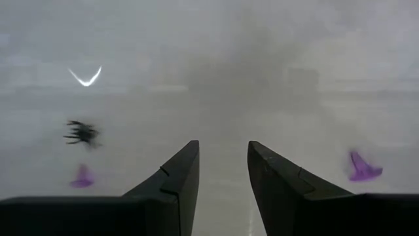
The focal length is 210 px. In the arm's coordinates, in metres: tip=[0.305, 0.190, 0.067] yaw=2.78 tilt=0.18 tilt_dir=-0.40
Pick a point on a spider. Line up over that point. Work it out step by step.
Spider: at (82, 133)
Where the gripper would land: (237, 111)
Error right in the picture ~ -0.147 m
Error up in the picture ~ -0.030 m
Picture right, in the arm's axes = (cos(yaw), sin(yaw)) = (cos(2.78), sin(2.78)) = (-0.935, 0.354)
Picture up, in the arm's axes = (-sin(yaw), cos(yaw)) = (-0.354, -0.935)
Move = error right * picture right + error up * picture up = -0.147 * (-0.935, 0.354) + (-0.030) * (-0.354, -0.935) = (0.148, -0.024) m
Target = tip + move = (0.305, 0.190) + (0.148, -0.024) = (0.453, 0.166) m
Length of the move = sqrt(0.148**2 + (-0.024)**2) = 0.150 m
Lined up to begin with (within 0.02 m)? 0.150 >= 0.02, so no
